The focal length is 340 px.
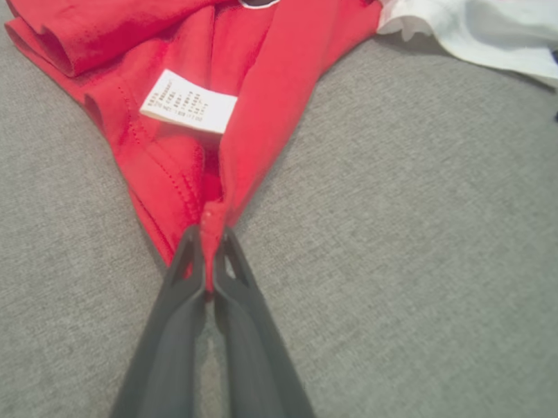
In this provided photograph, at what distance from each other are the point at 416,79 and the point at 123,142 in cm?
15.0

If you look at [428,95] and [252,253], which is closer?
[252,253]

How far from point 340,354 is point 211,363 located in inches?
1.68

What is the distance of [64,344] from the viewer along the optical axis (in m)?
0.100

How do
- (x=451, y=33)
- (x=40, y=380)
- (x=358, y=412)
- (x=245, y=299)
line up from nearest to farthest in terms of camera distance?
(x=245, y=299) → (x=40, y=380) → (x=358, y=412) → (x=451, y=33)

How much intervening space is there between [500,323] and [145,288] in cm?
12.8

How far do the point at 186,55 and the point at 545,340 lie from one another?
18.4 centimetres

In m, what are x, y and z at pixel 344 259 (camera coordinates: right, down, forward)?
(0.023, 0.018, 0.135)

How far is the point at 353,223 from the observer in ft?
0.465

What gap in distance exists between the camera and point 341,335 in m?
0.123

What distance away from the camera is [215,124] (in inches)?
4.86

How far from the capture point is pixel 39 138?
0.439 ft

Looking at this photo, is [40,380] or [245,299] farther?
[40,380]

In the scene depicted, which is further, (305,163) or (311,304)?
(305,163)

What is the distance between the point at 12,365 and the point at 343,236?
12.0 centimetres

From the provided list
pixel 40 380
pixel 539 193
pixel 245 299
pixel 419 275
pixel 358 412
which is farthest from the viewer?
pixel 539 193

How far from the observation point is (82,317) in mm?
105

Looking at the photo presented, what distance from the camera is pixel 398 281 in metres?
0.136

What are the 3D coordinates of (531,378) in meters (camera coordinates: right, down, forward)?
(0.087, 0.059, 0.138)

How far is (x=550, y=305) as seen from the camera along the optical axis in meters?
0.150

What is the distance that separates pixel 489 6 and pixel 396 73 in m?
0.062

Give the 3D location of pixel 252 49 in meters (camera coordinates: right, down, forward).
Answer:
(-0.012, -0.076, 0.159)

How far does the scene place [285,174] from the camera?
0.145 meters
